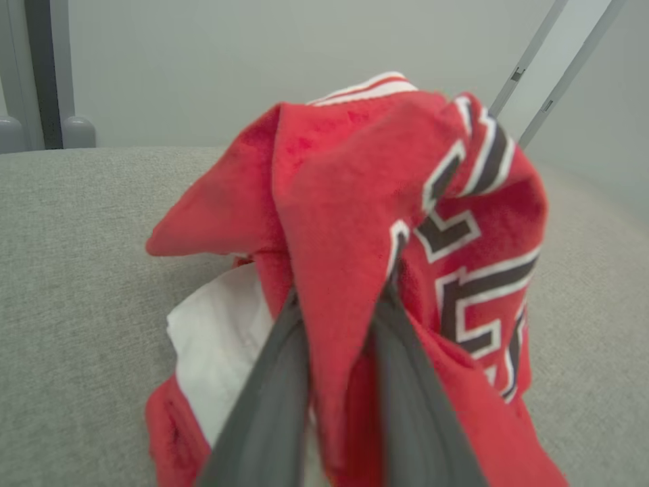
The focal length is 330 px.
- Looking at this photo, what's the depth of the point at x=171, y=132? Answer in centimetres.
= 54.9
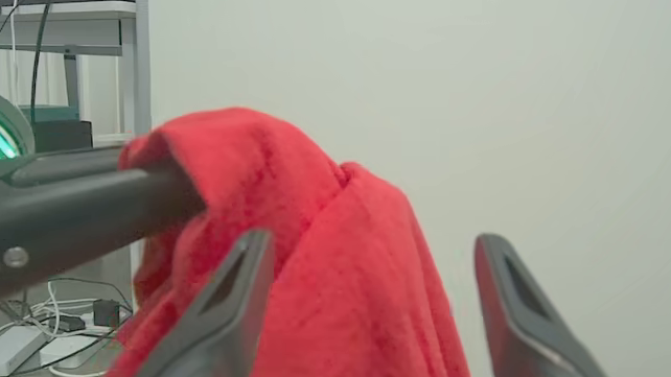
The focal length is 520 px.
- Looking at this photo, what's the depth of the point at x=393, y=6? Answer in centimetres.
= 63.1
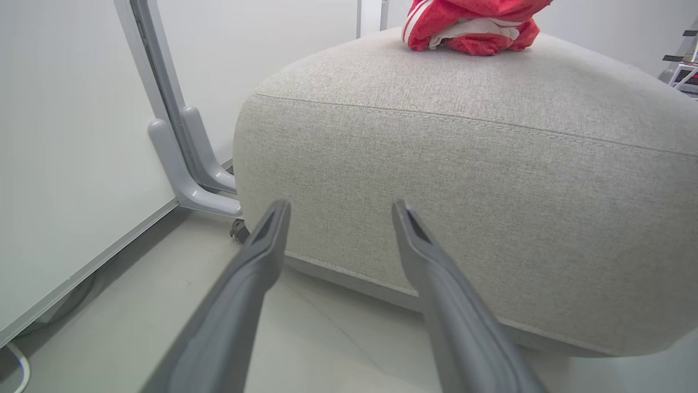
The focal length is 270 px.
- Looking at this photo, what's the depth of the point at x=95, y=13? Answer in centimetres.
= 35.7
